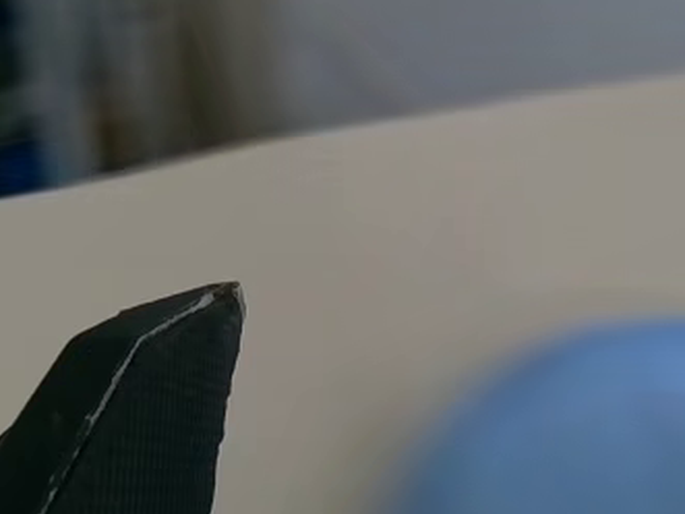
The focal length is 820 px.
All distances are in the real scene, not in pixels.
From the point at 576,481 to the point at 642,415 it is 29 mm.
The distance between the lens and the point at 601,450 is 193 mm.
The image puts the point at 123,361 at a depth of 77 mm.
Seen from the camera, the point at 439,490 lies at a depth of 175 mm.
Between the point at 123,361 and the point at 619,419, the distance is 155 mm.
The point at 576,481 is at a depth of 186 mm.
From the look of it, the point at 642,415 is 201 mm from the camera.
